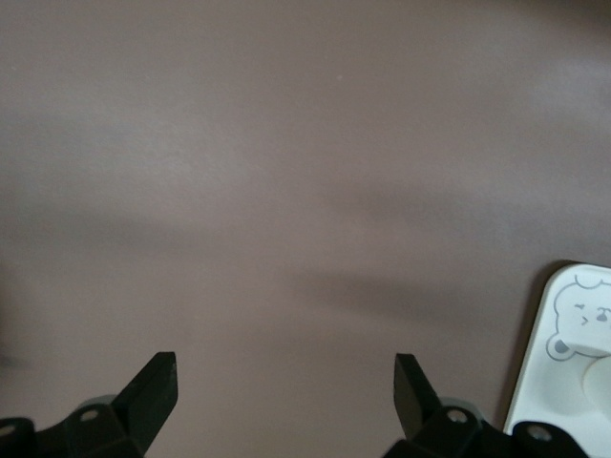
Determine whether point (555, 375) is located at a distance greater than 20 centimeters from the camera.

yes

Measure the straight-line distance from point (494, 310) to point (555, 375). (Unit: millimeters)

95 millimeters

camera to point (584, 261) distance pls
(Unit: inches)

14.3 inches

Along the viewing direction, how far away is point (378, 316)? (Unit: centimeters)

37.1 centimeters

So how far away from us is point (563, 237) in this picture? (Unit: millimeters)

359 millimeters

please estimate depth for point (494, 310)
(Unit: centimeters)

37.0 centimeters

